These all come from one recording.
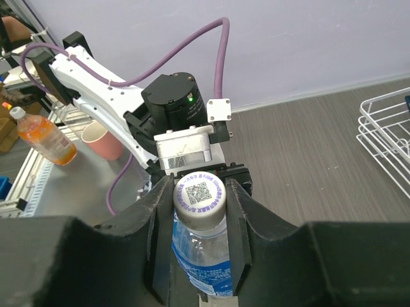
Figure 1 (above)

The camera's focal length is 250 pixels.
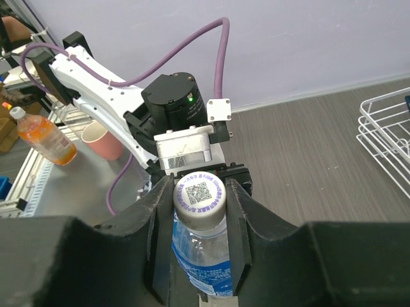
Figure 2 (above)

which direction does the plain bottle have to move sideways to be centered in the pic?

Right

